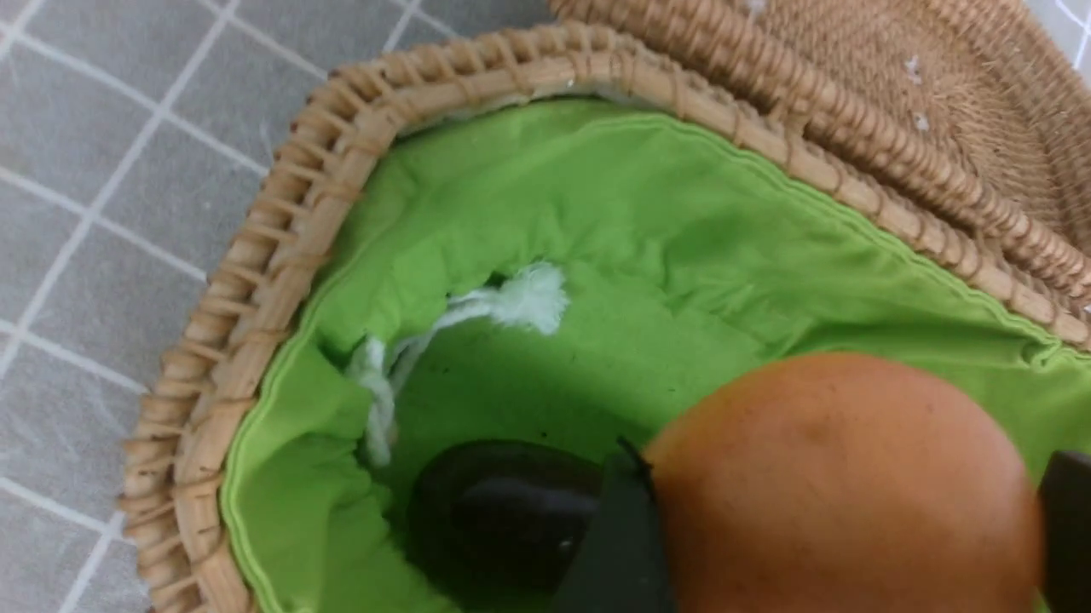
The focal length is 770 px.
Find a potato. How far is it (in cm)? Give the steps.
Pixel: (843, 485)
Edge pixels: (655, 483), (1032, 483)
Span in pixels = 1032 - 655 = 377 px
Physical span ≈ 5.2 cm
Distance from the camera = focal length × physical span / span in pixels = 770 × 5.2 / 377 = 10.6 cm
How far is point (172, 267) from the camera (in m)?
0.244
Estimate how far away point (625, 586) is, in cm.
7.8
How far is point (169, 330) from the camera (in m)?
0.241
